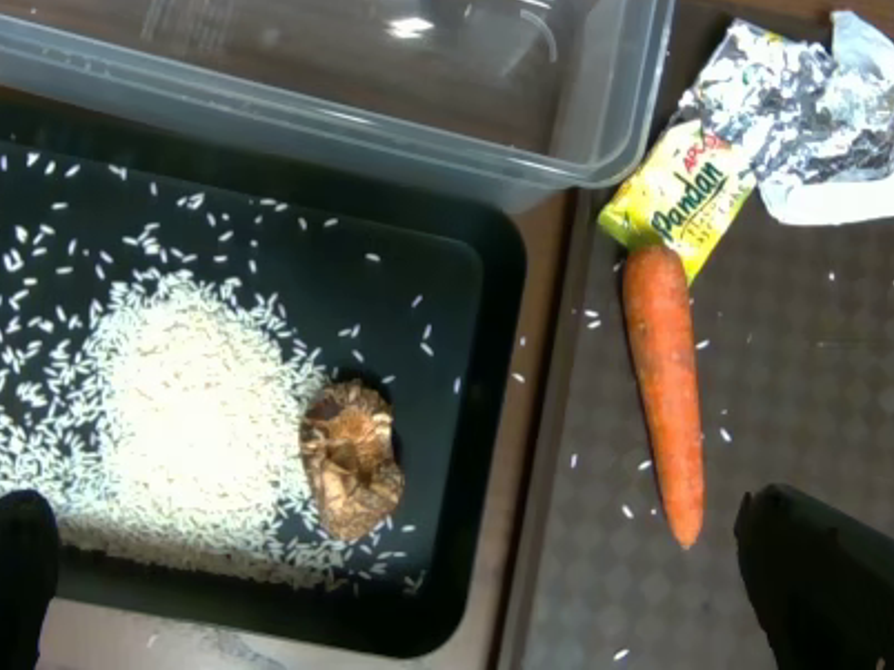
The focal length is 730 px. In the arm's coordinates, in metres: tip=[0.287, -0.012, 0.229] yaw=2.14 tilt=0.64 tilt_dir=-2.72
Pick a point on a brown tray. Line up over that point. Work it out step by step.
Brown tray: at (888, 381)
Where the gripper would land: (341, 436)
Gap right in the picture ≈ 0.269 m
Gap up in the picture ≈ 0.025 m
Picture right, in the arm's axes = (cos(yaw), sin(yaw)) = (cos(2.14), sin(2.14)) = (-0.539, 0.842)
Picture up, in the arm's axes = (-sin(yaw), cos(yaw)) = (-0.842, -0.539)
Move = gap right × picture right + gap up × picture up = 0.269 × (-0.539, 0.842) + 0.025 × (-0.842, -0.539) = (-0.166, 0.213) m
New position = tip + move = (0.287, -0.012) + (-0.166, 0.213) = (0.121, 0.201) m
Length of the move = √((-0.166)² + 0.213²) = 0.270 m
Lined up already (within 0.02 m)? 0.270 ≥ 0.02, so no
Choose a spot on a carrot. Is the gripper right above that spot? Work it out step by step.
Carrot: at (670, 392)
Where the gripper would land: (341, 436)
Gap right in the picture ≈ 0.145 m
Gap up in the picture ≈ 0.019 m
Picture right, in the arm's axes = (cos(yaw), sin(yaw)) = (cos(2.14), sin(2.14)) = (-0.539, 0.842)
Picture up, in the arm's axes = (-sin(yaw), cos(yaw)) = (-0.842, -0.539)
Move = gap right × picture right + gap up × picture up = 0.145 × (-0.539, 0.842) + 0.019 × (-0.842, -0.539) = (-0.094, 0.112) m
New position = tip + move = (0.287, -0.012) + (-0.094, 0.112) = (0.193, 0.100) m
Length of the move = √((-0.094)² + 0.112²) = 0.146 m
Lined up (within 0.02 m)? 0.146 ≥ 0.02, so no
